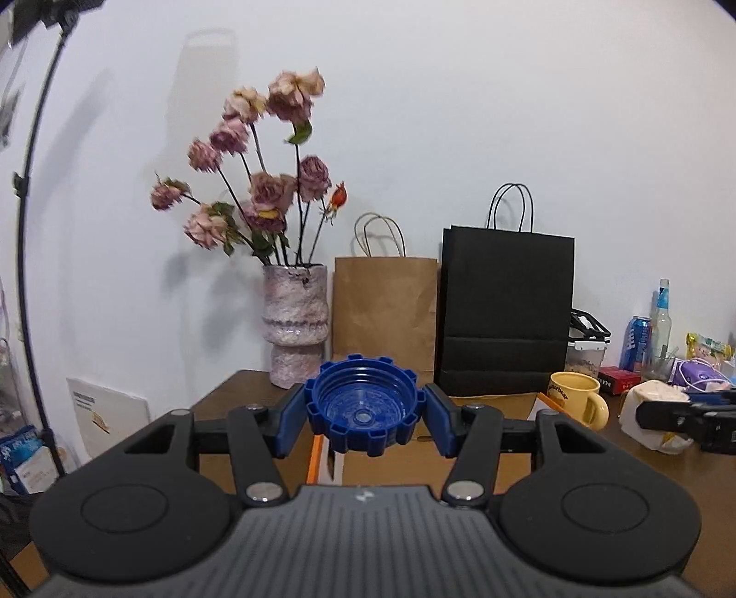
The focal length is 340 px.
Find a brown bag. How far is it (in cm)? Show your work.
Location: (384, 300)
Edge pixels: (333, 296), (436, 300)
Apparent size = sqrt((436 - 333)^2 + (300 - 296)^2) = 103 px
True size ≈ 20.5 cm
Distance from the camera = focal length * true size / apparent size = 340 * 20.5 / 103 = 67.7 cm
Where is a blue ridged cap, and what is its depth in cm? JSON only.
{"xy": [364, 403], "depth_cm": 14.4}
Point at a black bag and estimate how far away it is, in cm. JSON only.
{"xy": [504, 304], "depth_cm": 58.8}
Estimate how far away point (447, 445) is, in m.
0.101
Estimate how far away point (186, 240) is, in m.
0.745
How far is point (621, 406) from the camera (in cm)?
53.9
